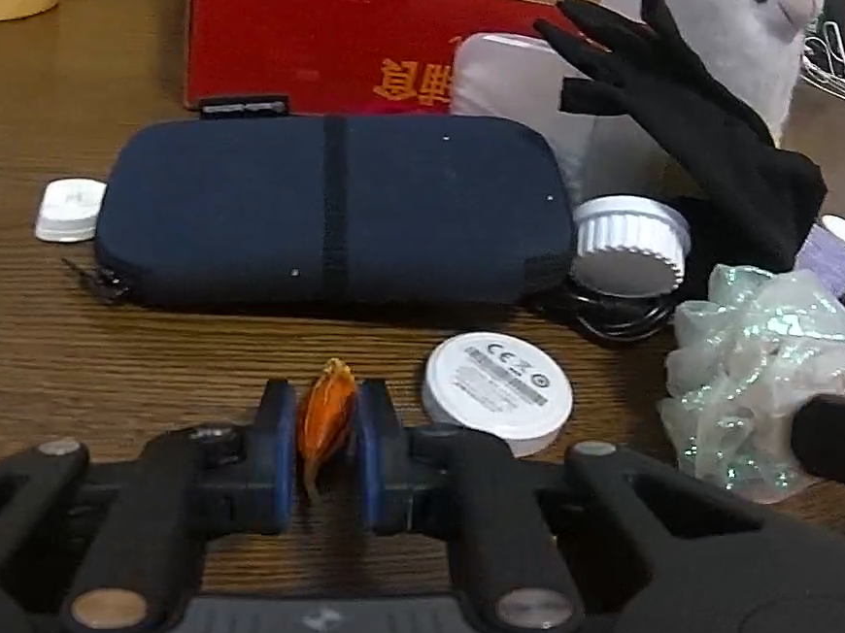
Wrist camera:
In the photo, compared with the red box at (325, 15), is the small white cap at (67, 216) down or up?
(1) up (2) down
2
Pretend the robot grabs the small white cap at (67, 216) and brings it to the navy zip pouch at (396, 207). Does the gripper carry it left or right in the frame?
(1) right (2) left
1
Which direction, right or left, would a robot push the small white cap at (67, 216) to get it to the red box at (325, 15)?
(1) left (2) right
2
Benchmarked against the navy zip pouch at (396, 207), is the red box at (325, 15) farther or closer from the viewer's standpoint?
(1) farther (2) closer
1
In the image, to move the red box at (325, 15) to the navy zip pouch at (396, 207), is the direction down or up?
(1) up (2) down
2
